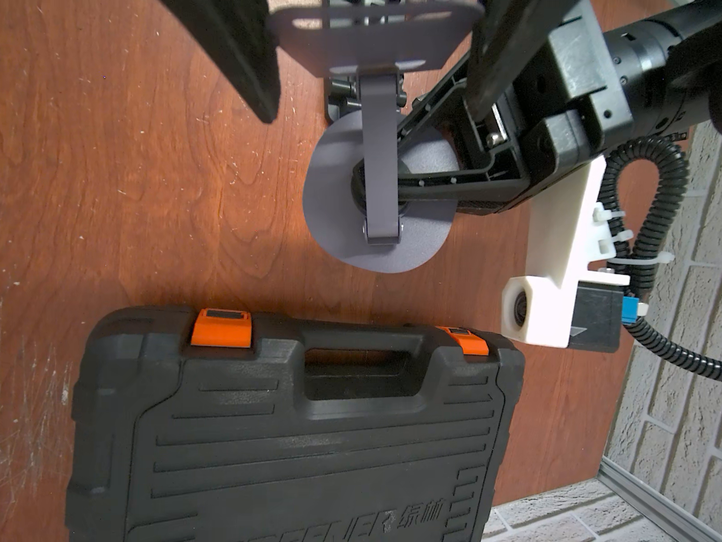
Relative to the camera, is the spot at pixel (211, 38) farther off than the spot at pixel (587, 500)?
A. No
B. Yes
A
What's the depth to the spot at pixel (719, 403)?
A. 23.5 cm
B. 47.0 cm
B
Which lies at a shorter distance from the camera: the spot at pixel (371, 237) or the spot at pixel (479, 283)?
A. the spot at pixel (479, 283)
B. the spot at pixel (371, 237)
B
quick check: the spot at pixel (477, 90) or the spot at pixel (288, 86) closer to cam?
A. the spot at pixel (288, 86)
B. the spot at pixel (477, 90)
B
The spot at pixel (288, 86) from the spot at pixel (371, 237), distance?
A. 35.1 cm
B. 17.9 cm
B
